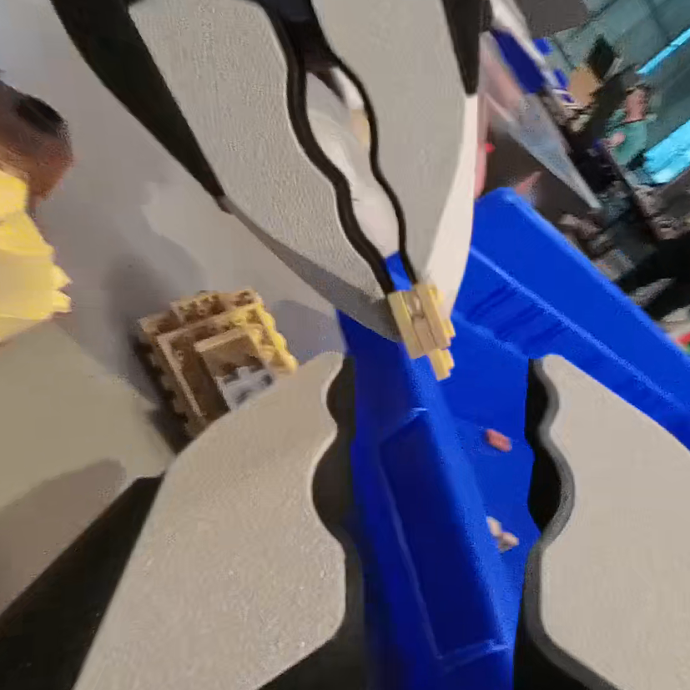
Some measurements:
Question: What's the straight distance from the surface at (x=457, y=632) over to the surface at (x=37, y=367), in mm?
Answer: 133 millimeters.

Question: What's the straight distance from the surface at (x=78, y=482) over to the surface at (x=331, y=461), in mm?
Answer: 100 millimeters.

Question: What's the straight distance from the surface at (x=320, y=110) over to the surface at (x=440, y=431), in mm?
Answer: 203 millimeters.

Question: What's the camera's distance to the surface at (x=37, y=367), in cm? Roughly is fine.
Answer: 19 centimeters.

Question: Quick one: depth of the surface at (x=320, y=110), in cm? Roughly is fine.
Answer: 35 centimeters.

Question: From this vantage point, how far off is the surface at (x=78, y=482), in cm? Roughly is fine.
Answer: 18 centimeters.

